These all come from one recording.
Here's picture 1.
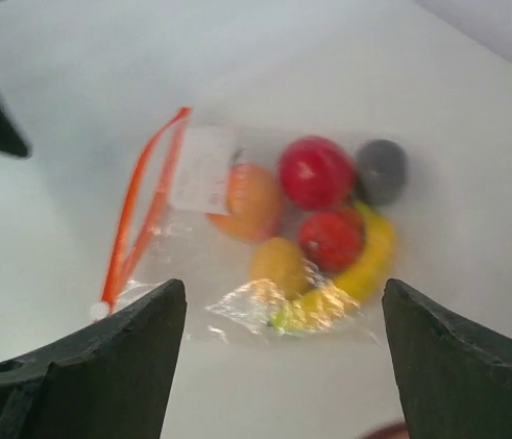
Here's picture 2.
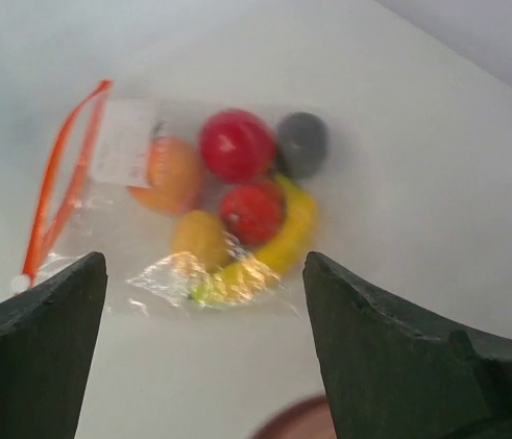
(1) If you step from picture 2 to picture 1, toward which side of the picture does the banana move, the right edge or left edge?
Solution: right edge
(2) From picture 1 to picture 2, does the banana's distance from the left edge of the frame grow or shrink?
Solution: shrink
